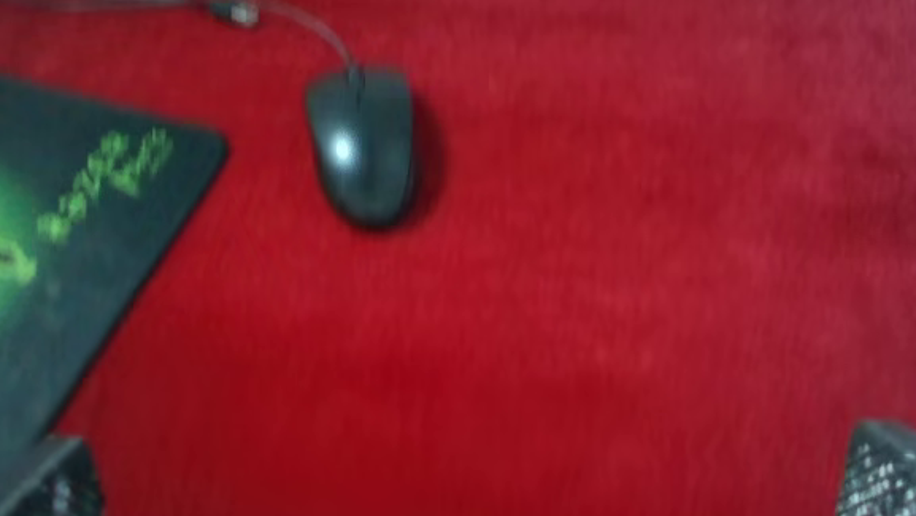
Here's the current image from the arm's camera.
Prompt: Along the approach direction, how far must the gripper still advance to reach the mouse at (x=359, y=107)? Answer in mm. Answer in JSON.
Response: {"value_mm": 391}

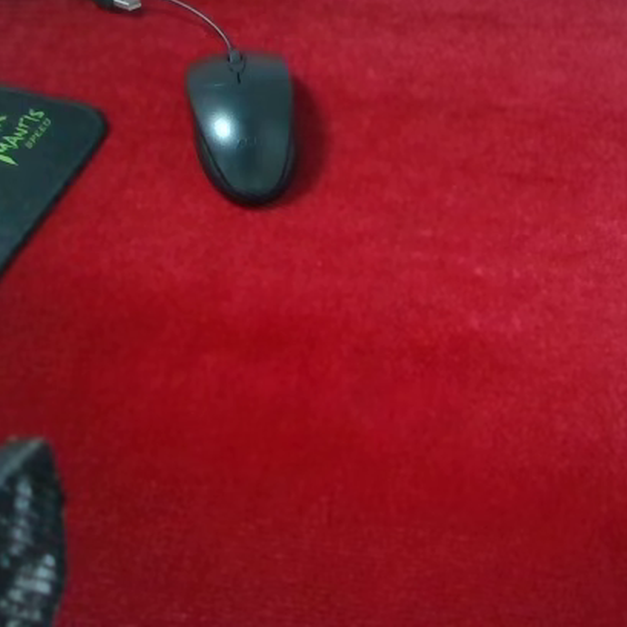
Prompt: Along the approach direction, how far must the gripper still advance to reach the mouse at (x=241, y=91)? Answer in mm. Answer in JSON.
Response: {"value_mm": 385}

